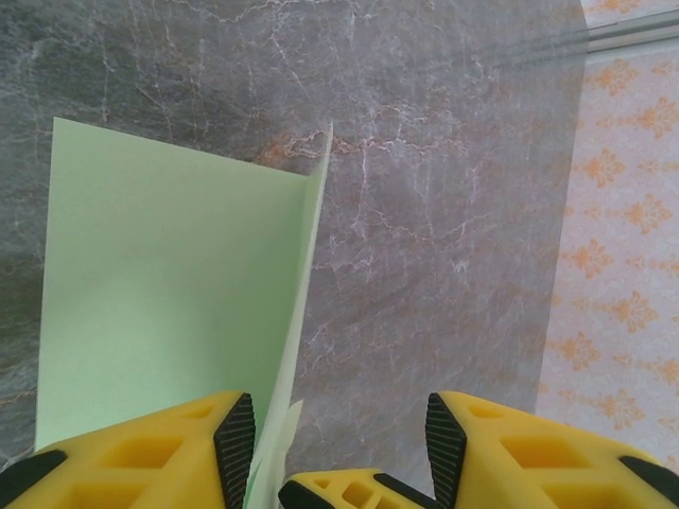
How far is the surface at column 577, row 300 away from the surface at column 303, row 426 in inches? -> 23.2 inches
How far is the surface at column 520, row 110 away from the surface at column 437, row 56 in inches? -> 6.9 inches
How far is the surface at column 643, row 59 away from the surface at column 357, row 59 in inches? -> 25.6 inches
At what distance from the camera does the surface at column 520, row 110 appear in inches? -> 15.5 inches
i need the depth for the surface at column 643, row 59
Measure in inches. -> 24.4 inches
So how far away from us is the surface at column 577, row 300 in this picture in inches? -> 25.2 inches
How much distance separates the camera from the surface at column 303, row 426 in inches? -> 7.8 inches
